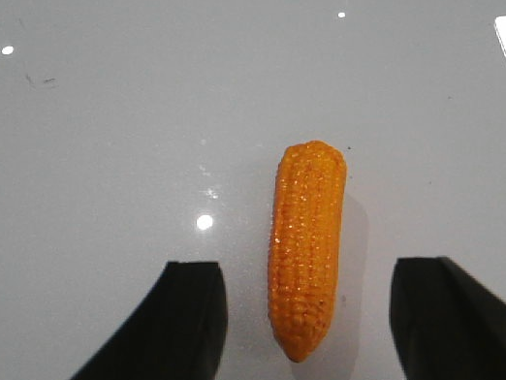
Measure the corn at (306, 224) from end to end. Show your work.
Real size ~ 13.4 cm
Edge pixels: (295, 361), (313, 141)
Size in the image = sqrt((313 - 295)**2 + (361 - 141)**2) = 221 px
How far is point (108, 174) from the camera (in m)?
0.366
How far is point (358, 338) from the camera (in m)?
0.279
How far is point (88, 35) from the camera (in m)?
0.472
